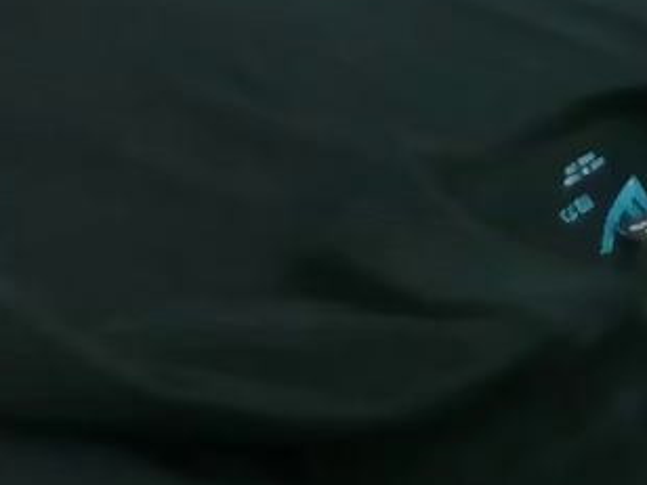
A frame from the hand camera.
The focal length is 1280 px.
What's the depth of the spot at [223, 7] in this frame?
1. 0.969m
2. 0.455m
2.
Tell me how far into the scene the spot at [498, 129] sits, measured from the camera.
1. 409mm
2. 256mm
1.
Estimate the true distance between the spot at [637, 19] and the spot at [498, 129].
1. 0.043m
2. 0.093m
2.
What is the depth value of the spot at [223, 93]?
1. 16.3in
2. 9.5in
1.
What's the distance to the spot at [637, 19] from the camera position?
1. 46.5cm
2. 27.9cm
1.
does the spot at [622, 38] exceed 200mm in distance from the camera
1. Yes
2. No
1.
